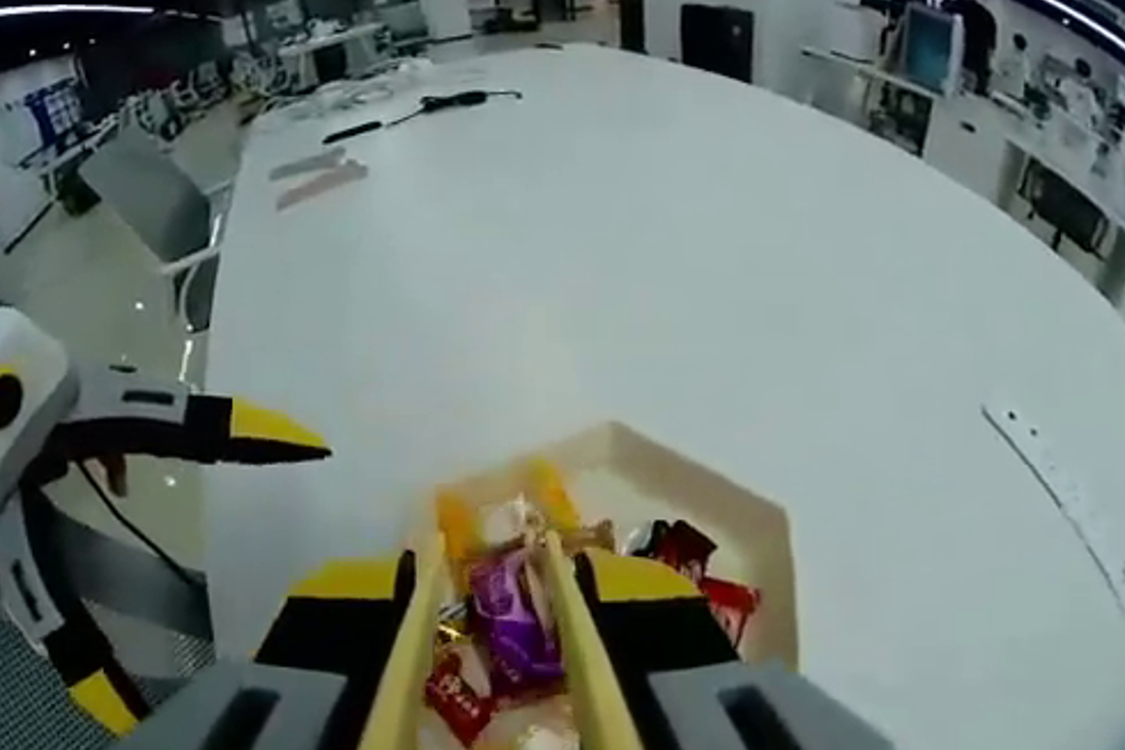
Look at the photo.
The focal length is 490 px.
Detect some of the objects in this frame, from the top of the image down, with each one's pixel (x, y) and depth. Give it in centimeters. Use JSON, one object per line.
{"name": "gray mesh chair", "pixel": [171, 215], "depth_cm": 109.5}
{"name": "red wrapped candy", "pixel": [732, 603], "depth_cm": 19.6}
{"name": "purple wrapped candy", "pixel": [523, 654], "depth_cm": 18.6}
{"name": "red wrapped candy", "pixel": [465, 714], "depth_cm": 17.2}

